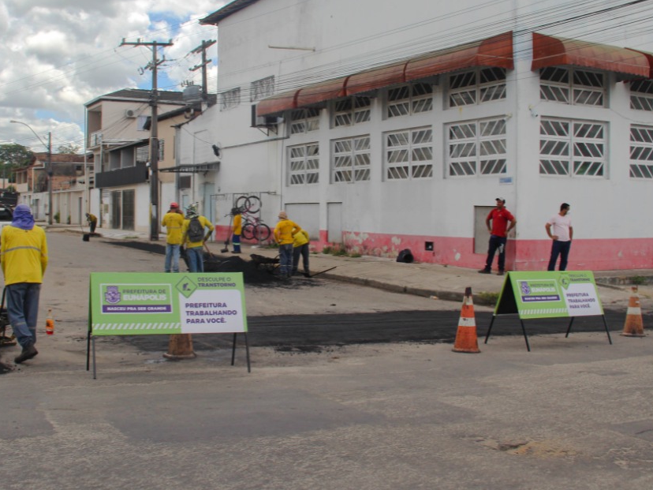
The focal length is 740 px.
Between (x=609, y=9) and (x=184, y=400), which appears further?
(x=609, y=9)

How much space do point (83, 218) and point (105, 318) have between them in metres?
54.1

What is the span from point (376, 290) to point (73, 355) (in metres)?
9.88

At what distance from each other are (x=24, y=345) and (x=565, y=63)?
14264mm

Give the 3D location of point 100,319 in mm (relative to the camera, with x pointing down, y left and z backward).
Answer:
(809, 2437, -7793)

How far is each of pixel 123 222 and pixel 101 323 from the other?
41.6 meters

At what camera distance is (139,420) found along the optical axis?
19.6 ft

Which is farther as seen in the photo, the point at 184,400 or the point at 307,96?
the point at 307,96

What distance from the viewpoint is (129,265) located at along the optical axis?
20.7 metres

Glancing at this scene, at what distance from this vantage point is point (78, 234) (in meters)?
40.4

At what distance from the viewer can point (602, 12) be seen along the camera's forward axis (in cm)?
1870

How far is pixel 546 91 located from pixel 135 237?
82.3 feet

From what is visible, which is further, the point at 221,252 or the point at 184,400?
the point at 221,252

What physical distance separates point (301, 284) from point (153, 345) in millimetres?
8254

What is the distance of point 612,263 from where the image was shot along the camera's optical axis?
20085 millimetres

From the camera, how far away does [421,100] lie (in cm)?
2157

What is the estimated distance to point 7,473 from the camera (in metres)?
4.60

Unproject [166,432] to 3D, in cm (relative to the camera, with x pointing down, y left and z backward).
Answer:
(146, 124, -565)

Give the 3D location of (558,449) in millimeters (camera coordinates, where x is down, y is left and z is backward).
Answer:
(1513, -1713, -5618)

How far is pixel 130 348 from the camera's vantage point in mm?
9516

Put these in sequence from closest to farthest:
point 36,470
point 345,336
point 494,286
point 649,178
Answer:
point 36,470
point 345,336
point 494,286
point 649,178

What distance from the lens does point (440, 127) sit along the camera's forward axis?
20.8 m

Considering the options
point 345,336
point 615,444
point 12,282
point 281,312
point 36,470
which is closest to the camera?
point 36,470
